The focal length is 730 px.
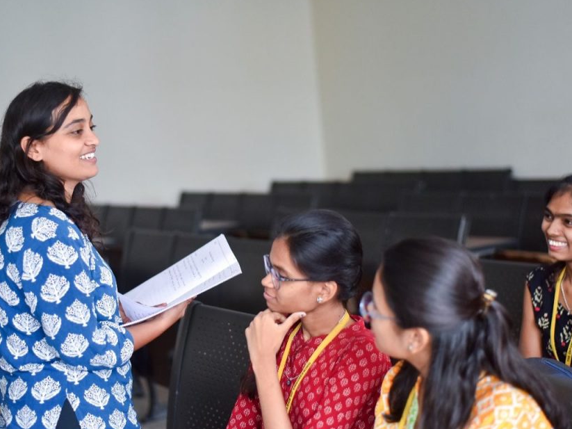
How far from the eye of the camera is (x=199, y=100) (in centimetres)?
788

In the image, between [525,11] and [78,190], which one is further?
[525,11]

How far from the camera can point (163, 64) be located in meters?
7.62

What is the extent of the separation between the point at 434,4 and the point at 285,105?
2.09m

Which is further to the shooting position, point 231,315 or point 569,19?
point 569,19

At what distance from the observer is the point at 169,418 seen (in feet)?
6.32

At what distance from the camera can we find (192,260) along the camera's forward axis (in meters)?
1.82

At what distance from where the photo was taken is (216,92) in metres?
8.03

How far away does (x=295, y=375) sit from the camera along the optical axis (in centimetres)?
159

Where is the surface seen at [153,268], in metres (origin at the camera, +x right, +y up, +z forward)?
(-0.63, -0.26, 3.46)

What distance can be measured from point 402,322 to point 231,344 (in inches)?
29.1

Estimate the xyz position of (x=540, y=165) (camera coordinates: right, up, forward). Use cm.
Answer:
(229, 45, 669)

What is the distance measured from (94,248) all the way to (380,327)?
0.68m

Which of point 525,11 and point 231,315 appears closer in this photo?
point 231,315

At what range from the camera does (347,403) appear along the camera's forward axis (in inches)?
57.2

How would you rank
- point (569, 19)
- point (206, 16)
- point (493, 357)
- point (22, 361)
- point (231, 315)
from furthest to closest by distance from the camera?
1. point (206, 16)
2. point (569, 19)
3. point (231, 315)
4. point (22, 361)
5. point (493, 357)

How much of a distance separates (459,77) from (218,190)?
2811 millimetres

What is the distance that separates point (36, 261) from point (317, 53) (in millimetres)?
7787

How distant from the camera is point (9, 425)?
151 centimetres

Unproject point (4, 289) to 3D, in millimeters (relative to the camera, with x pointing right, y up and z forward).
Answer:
(-567, -151, 1460)

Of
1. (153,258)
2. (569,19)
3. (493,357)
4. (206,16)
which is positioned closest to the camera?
(493,357)

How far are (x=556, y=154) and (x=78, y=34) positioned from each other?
4566 millimetres

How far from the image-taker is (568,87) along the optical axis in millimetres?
6395
